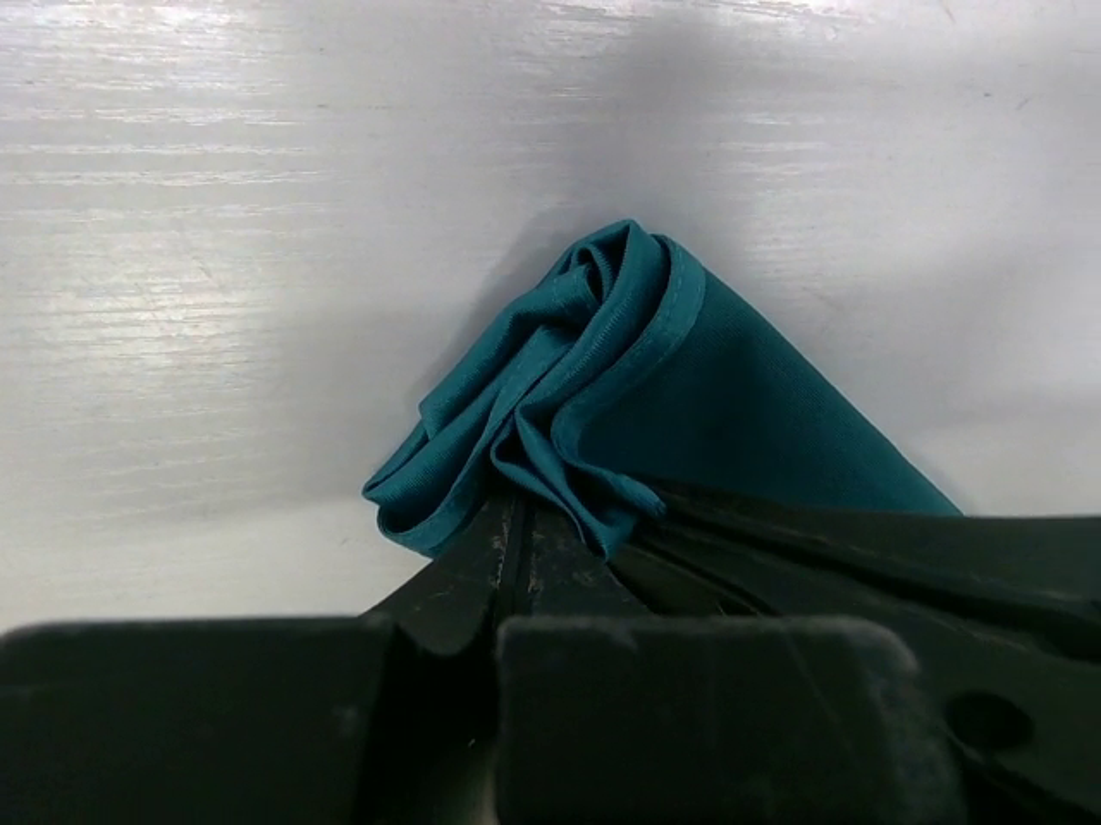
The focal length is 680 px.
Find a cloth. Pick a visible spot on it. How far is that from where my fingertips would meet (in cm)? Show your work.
Where the fingertips would meet: at (528, 495), depth: about 14.9 cm
Cloth: at (625, 373), depth: about 13.1 cm
Forward = object depth - fingertip depth = 13.1 - 14.9 = -1.8 cm
Right of the fingertips: about 1.9 cm
Down from the fingertips: about -2.6 cm
Straight-line distance = sqrt(forward^2 + right^2 + down^2) = sqrt((-1.8)^2 + 1.9^2 + (-2.6)^2) = 3.7 cm
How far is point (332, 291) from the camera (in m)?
0.130
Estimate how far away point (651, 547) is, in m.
0.119
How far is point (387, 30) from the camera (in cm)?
11.1
